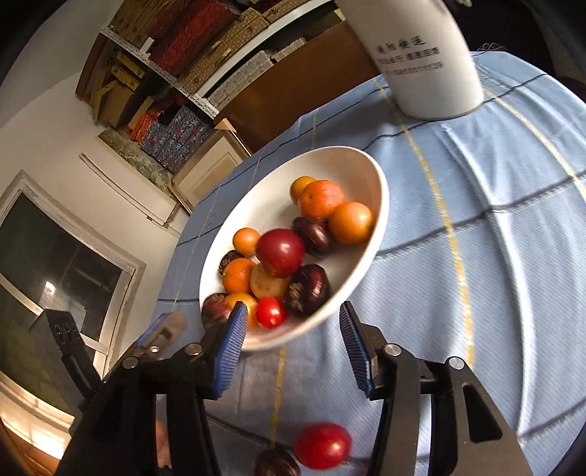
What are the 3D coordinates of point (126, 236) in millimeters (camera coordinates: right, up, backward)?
(-1036, 84, -1108)

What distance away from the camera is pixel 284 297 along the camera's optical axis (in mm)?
187

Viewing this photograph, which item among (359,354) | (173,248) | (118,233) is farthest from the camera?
(173,248)

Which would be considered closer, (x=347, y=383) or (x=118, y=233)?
(x=347, y=383)

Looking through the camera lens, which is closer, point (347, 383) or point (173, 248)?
point (347, 383)

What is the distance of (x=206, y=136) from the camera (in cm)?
117.9

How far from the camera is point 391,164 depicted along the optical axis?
0.226m

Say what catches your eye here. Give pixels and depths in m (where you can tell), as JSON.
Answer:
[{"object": "small tomato", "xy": [270, 311], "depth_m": 0.184}, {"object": "red tomato", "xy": [322, 445]}]

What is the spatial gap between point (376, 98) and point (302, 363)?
0.416m

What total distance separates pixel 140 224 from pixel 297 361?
4.729ft

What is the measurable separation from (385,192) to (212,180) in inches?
50.02

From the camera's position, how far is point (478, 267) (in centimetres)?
12.0

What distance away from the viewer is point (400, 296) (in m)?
0.153

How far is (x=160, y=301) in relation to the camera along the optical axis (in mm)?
475

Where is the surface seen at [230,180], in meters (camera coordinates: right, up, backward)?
(-0.172, 0.186, -0.566)

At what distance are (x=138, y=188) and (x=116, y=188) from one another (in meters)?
0.165

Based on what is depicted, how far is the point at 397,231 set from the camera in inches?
7.19

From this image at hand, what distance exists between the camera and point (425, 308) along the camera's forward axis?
0.444 ft
